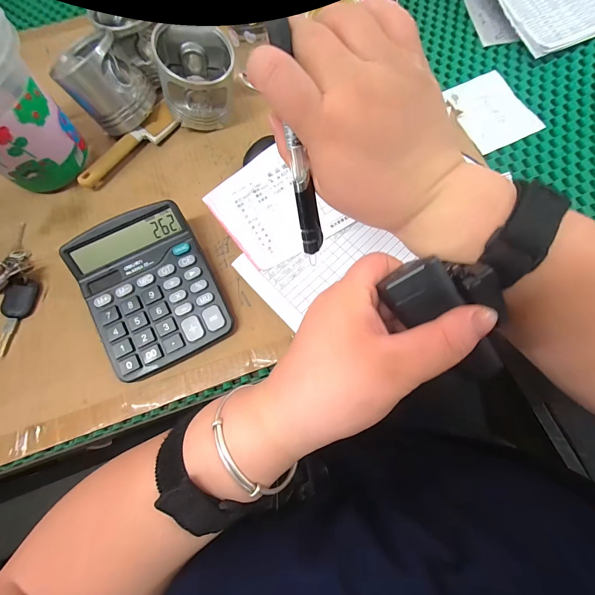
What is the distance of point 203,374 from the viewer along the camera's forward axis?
26.7 centimetres

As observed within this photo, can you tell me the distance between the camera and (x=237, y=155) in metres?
0.34

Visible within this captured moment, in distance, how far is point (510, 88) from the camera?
1.176 feet

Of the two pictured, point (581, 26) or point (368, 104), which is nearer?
point (368, 104)

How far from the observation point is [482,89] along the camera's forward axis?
1.181ft

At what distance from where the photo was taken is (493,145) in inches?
13.23

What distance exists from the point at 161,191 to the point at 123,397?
22.8 cm

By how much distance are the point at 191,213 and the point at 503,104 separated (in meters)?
0.41

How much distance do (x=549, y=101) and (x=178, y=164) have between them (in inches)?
18.53

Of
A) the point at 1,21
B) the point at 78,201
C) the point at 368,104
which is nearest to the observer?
the point at 368,104

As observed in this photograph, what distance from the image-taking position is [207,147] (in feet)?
1.14

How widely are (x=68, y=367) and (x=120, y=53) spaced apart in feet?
1.12

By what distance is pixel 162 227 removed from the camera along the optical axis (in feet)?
0.91

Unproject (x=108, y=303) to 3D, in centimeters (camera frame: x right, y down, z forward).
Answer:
(-17.9, 0.5, 26.5)

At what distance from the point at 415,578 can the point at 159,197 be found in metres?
0.38

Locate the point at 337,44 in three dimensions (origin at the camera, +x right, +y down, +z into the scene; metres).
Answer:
(0.020, -0.127, 0.141)

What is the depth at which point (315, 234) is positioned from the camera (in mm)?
196

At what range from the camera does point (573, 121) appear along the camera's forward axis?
0.34 meters

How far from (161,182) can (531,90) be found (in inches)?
18.86

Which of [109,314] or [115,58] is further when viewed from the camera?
[115,58]

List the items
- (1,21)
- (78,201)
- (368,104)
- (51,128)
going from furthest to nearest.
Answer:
1. (78,201)
2. (51,128)
3. (1,21)
4. (368,104)

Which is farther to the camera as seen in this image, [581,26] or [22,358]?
[581,26]

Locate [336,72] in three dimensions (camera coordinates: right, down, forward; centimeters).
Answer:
(1.9, -11.1, 13.8)
